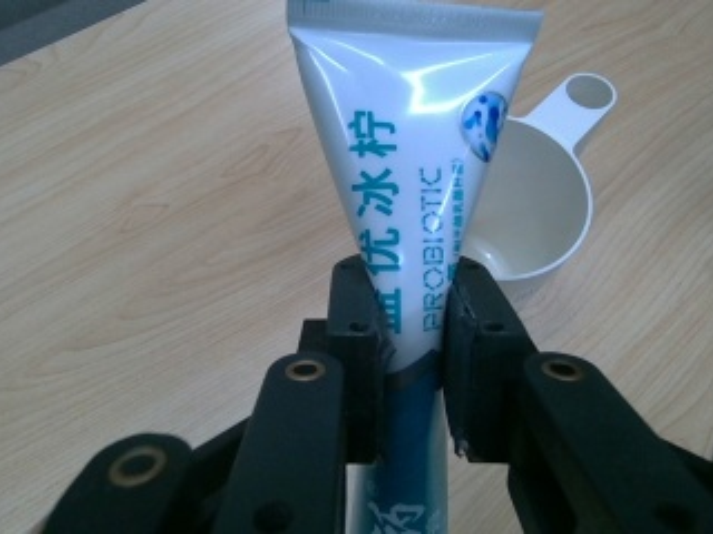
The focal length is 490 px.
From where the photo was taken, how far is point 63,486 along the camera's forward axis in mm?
228

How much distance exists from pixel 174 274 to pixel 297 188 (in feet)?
0.292

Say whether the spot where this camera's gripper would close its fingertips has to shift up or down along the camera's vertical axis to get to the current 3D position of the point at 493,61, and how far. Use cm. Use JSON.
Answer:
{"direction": "up", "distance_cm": 4.0}

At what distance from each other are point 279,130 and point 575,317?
215mm

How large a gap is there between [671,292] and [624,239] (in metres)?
0.039

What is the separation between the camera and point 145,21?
1.212 feet

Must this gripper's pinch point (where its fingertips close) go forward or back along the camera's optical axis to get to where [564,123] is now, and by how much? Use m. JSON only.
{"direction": "forward", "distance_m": 0.081}

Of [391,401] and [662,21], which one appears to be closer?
[391,401]

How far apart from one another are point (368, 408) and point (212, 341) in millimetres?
198

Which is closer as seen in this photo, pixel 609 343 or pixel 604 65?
pixel 609 343

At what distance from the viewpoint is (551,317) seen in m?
0.262

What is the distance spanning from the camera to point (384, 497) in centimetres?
9.2

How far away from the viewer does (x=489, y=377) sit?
0.077m

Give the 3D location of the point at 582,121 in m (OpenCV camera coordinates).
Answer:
(0.092, -0.059, 0.195)

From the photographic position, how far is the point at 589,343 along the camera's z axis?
0.839 ft

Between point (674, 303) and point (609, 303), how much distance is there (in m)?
0.036

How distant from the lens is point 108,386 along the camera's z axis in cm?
24.9

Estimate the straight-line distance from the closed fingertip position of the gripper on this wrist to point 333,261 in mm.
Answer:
168

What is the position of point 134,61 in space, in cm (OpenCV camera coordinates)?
(-16.1, -15.0, 35.0)

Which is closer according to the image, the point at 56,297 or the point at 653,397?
the point at 653,397

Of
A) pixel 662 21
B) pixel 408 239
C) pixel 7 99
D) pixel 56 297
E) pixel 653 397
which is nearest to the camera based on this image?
pixel 408 239

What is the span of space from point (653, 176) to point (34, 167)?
395mm

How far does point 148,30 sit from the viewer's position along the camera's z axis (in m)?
0.365

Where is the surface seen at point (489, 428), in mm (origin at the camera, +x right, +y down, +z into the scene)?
(22, 26, 78)

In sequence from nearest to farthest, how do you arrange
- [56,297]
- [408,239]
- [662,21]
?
[408,239], [56,297], [662,21]

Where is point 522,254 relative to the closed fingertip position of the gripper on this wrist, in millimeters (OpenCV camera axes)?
(74, -14, 129)

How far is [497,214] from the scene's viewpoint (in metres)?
0.241
